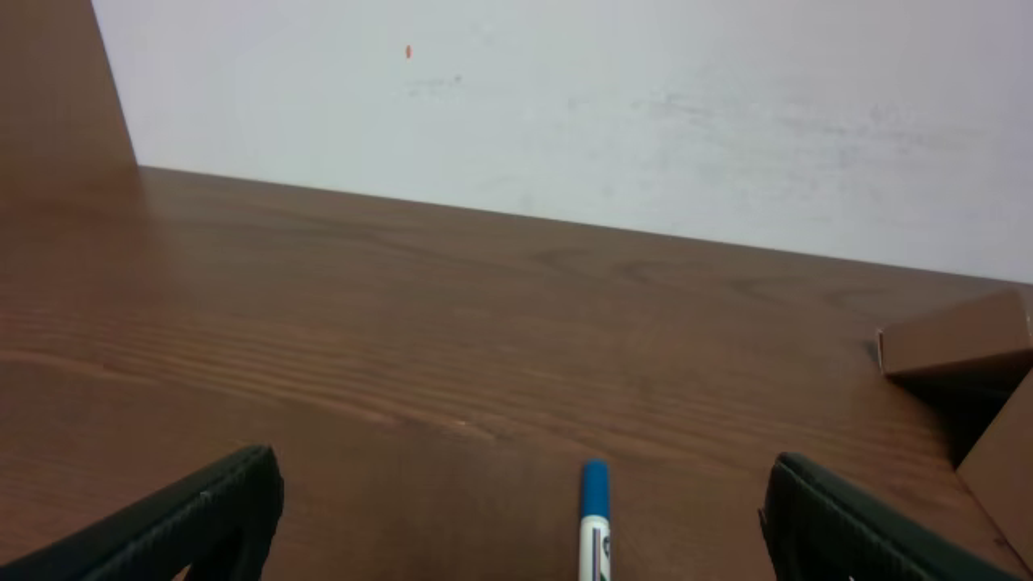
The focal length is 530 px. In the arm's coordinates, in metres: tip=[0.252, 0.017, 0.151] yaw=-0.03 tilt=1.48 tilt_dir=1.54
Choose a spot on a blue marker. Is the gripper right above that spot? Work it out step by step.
Blue marker: at (593, 525)
Going straight down, the gripper lands: below the image
Error right in the image: about 0.050 m
Error up in the image: about 0.098 m
Image right, in the arm's axes = (cos(yaw), sin(yaw)) = (cos(-0.03), sin(-0.03)) = (1.000, -0.030)
Image up, in the arm's axes = (-sin(yaw), cos(yaw)) = (0.030, 1.000)
Move = error right * image right + error up * image up = 0.050 * (1.000, -0.030) + 0.098 * (0.030, 1.000) = (0.053, 0.097) m
Goal = tip + move = (0.252, 0.017) + (0.053, 0.097) = (0.305, 0.114) m
Distance to move = sqrt(0.053^2 + 0.097^2) = 0.111 m
Lined up (within 0.02 m)? 0.111 >= 0.02, so no
